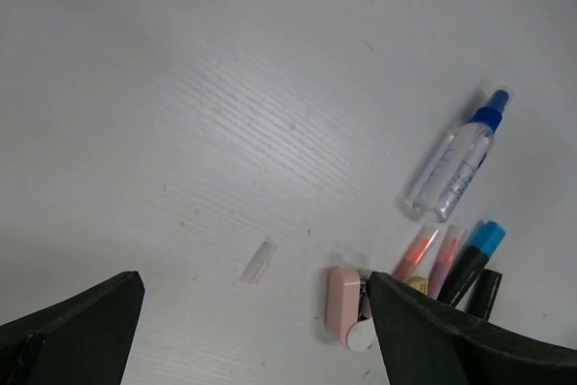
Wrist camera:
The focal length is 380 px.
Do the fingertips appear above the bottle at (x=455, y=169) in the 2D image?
No.
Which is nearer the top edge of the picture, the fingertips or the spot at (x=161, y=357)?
The fingertips are nearer the top of the picture than the spot at (x=161, y=357).
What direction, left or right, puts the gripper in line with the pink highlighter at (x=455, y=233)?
To line up with the pink highlighter at (x=455, y=233), the gripper must shift right.
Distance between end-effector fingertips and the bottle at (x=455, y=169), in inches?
The bottle at (x=455, y=169) is located 9.3 inches from the end effector's fingertips.
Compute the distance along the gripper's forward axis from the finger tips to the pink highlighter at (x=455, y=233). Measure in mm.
The fingertips would draw even with the pink highlighter at (x=455, y=233) after a forward move of 147 millimetres.
